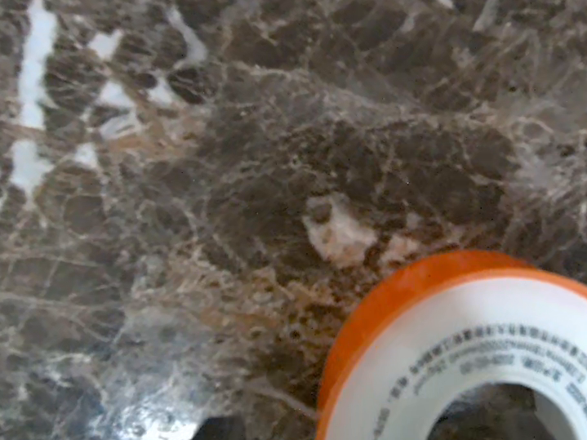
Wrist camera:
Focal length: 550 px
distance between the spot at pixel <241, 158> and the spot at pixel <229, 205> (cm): 1
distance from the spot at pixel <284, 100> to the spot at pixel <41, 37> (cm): 5
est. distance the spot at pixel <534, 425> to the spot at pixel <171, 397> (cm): 8
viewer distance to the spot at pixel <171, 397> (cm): 13
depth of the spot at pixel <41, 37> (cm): 12
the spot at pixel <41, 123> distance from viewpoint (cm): 13
